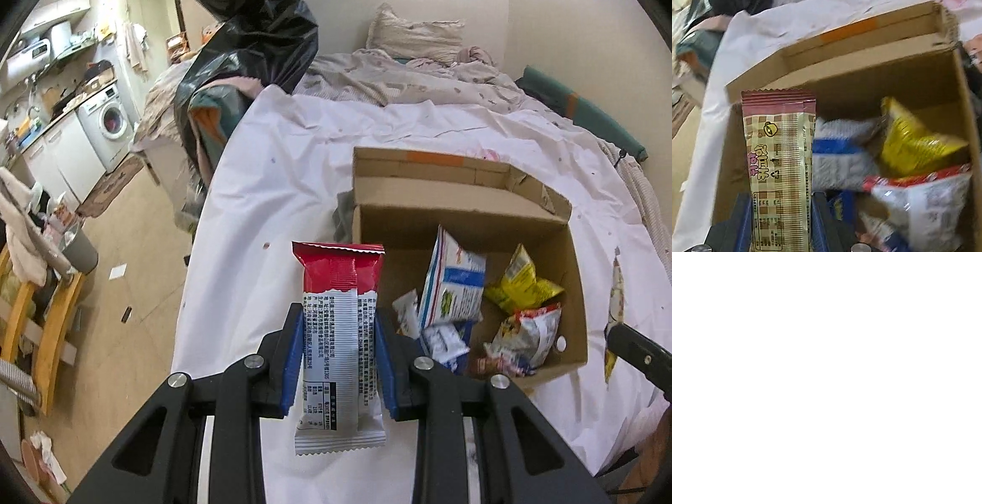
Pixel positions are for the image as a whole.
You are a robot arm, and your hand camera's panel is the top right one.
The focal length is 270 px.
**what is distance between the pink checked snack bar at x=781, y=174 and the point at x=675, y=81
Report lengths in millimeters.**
I'd say 1016 mm.

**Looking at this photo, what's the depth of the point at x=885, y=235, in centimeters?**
Around 23.8 cm.

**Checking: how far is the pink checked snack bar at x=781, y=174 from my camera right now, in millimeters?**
115 mm or so.

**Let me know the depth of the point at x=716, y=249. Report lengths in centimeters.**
7.7 cm.

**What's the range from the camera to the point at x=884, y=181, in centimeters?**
23.6 cm or so.

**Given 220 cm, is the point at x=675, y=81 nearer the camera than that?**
Yes.

